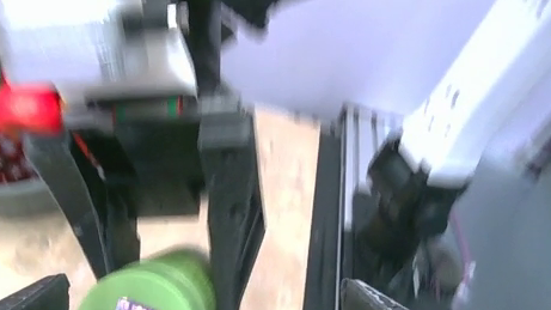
How far ahead, along the approach direction, is the grey fruit tray at <25, 198> from the gripper fingers (centimetres)?
23.4 centimetres

For the next grasp on the grey fruit tray at <25, 198>, shift left or shift right?
Left

